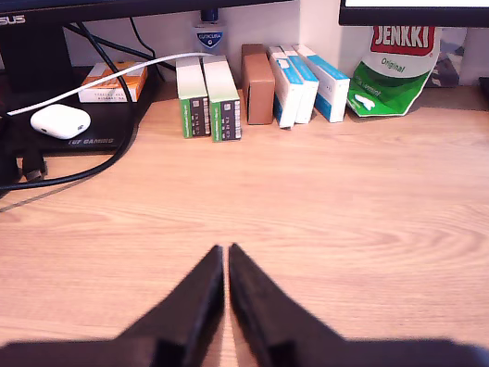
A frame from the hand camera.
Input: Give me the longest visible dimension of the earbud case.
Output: 0.061 m
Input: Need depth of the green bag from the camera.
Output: 0.524 m
